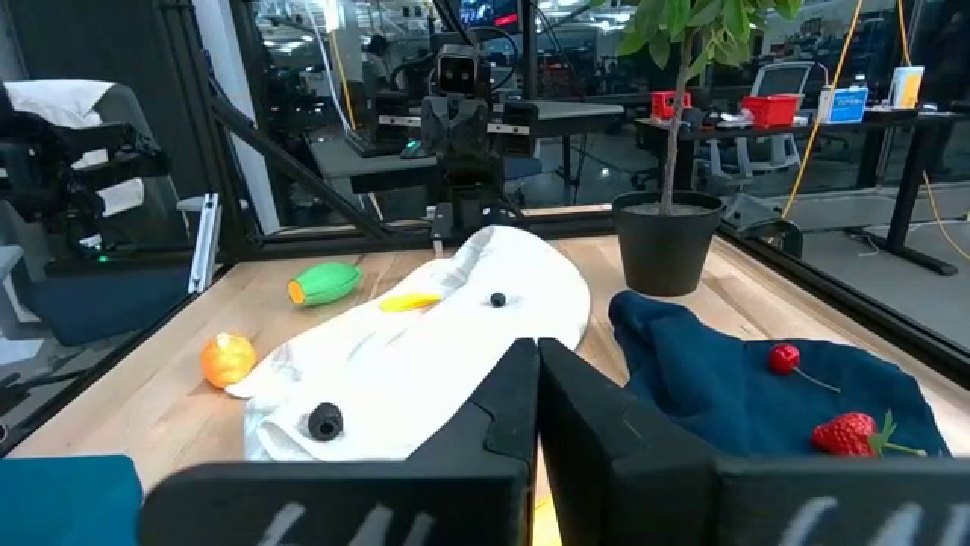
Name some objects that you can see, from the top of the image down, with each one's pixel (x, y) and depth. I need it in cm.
- white cloth: [65, 103]; 150.7 cm
- blue box: [846, 105]; 221.4 cm
- red plastic bin: [776, 109]; 219.8 cm
- green toy vegetable: [326, 282]; 57.1 cm
- orange fruit: [226, 358]; 43.1 cm
- red strawberry: [784, 358]; 39.3 cm
- white cloth: [394, 379]; 39.3 cm
- dark blue cloth: [719, 387]; 34.2 cm
- black berry: [325, 423]; 32.6 cm
- red strawberry: [852, 434]; 29.2 cm
- blue plastic object: [75, 501]; 26.1 cm

